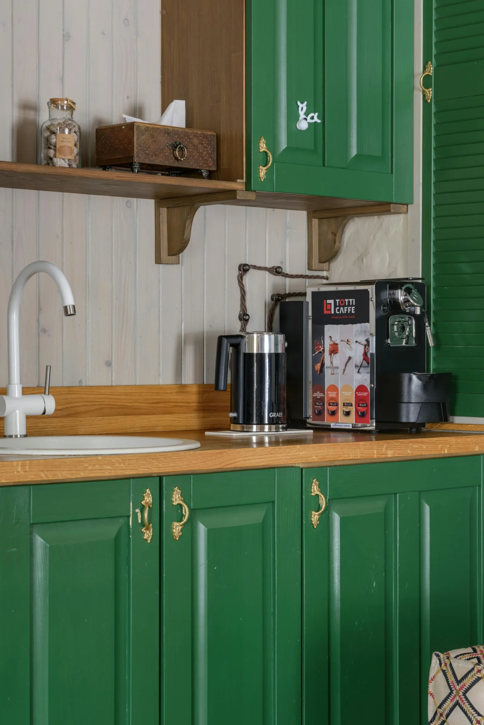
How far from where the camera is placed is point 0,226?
2.51 metres

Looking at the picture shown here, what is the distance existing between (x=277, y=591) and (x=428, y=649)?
1.54 ft

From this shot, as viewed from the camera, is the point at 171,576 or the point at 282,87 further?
the point at 282,87

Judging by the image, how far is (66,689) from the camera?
77.6 inches

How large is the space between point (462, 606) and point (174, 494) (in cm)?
87

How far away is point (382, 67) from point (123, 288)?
84 centimetres

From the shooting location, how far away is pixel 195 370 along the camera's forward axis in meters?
2.87

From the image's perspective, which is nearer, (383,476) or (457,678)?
(457,678)

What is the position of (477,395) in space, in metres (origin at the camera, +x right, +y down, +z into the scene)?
(0.58, 0.08, 2.82)

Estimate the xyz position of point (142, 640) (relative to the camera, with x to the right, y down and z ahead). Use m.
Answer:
(-0.18, 0.50, 2.07)

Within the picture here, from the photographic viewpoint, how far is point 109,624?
2.03 m

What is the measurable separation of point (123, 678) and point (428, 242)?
1.40 meters

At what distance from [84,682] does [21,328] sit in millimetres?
858

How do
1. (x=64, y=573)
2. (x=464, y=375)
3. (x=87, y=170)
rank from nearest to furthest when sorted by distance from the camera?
(x=64, y=573) < (x=87, y=170) < (x=464, y=375)

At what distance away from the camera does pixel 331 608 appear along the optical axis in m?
2.37

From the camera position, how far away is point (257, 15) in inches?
101

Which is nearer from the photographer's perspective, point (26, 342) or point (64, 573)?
point (64, 573)

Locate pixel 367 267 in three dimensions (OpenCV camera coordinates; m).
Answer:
(0.34, -0.26, 3.06)

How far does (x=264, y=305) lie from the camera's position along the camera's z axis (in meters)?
3.03

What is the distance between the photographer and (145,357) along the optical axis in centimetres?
277

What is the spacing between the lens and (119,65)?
106 inches

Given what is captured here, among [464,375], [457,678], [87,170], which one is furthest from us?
[464,375]

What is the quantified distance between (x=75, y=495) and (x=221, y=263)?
1092 mm
